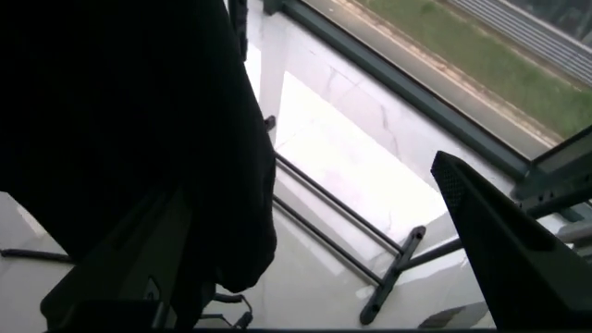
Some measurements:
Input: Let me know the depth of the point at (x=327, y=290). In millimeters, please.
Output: 939 millimeters
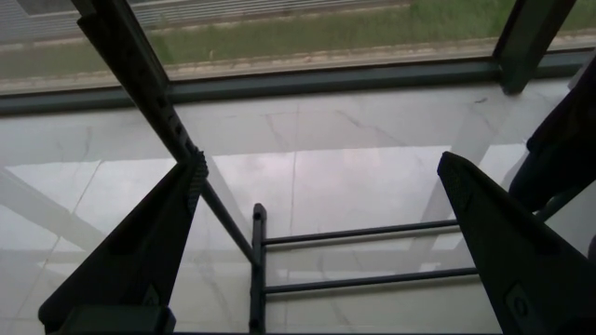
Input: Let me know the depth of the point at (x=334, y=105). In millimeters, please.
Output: 1194 millimeters
